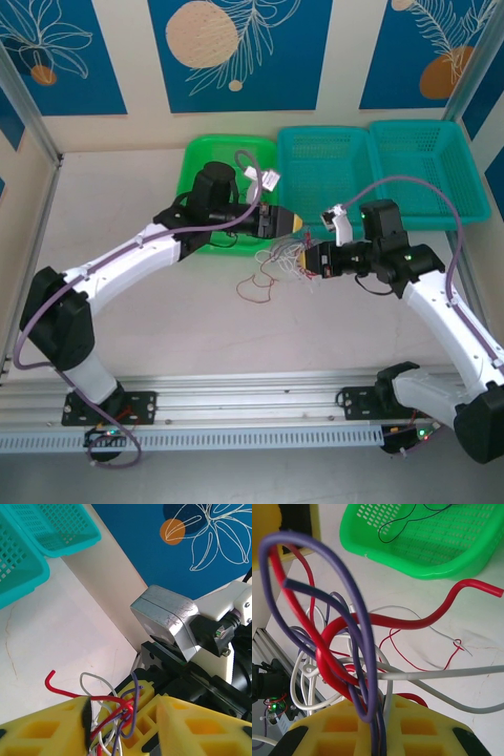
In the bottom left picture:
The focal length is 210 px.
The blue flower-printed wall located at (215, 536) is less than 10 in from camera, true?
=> No.
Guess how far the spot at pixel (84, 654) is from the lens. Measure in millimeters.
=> 467 mm.
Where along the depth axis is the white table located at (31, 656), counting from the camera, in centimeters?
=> 36.2 cm.
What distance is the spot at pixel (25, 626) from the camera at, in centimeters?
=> 37.7 cm.
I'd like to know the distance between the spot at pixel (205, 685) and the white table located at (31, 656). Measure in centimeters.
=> 31.0 cm.
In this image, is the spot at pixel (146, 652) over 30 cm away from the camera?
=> No.
